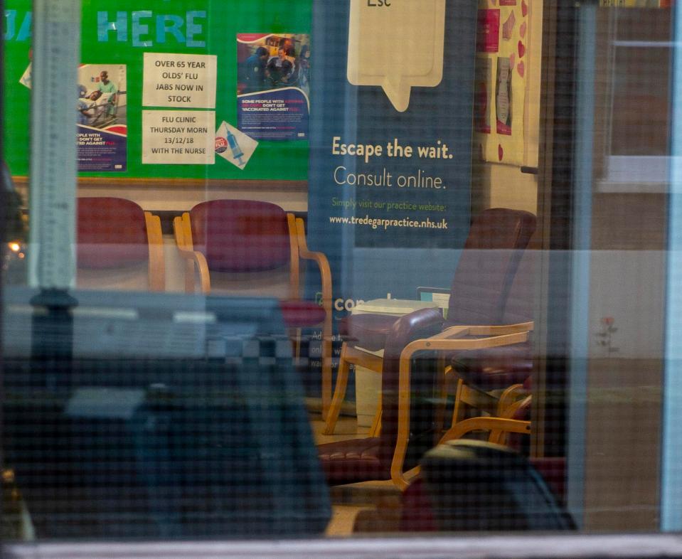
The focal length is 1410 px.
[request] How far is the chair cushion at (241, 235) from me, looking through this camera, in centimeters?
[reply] Roughly 497.6 centimeters
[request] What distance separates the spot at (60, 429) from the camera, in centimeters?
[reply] Roughly 395.1 centimeters
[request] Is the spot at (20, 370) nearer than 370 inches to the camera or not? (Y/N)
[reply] Y
